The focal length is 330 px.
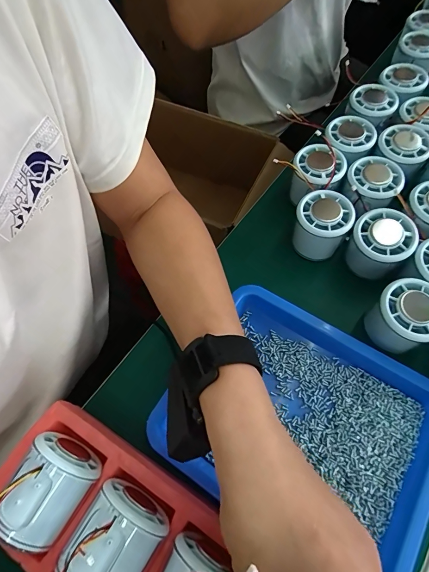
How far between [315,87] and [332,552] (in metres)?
0.733

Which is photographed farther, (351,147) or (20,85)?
(351,147)

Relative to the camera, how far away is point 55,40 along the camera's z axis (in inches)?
6.82

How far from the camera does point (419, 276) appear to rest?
0.295 meters

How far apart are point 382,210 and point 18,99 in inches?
12.14

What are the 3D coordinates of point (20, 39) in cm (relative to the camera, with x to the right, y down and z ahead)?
(-9.4, -11.9, 15.7)

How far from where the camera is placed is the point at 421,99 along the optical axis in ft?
1.254

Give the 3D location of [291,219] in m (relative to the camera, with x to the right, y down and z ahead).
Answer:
(0.094, -0.082, 0.400)

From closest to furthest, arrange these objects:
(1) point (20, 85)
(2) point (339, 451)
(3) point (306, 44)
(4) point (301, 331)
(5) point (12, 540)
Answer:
(1) point (20, 85), (5) point (12, 540), (2) point (339, 451), (4) point (301, 331), (3) point (306, 44)

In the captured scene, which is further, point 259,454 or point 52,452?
point 52,452

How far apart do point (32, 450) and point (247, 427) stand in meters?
0.164

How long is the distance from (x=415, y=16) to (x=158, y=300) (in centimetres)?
54.6

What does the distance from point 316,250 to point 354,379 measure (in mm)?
132

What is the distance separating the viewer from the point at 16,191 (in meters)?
0.183

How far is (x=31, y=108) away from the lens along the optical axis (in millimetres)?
175

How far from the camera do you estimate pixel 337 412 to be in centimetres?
30.0

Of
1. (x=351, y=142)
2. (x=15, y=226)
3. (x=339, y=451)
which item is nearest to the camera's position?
(x=15, y=226)

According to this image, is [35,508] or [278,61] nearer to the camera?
[35,508]

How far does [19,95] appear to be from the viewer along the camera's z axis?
166 mm

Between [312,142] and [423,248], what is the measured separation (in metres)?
0.158

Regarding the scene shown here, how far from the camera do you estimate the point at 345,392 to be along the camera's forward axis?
0.306 m

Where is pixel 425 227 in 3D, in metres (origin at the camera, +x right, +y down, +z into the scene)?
(0.208, -0.058, 0.321)

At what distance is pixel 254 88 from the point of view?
0.608 meters
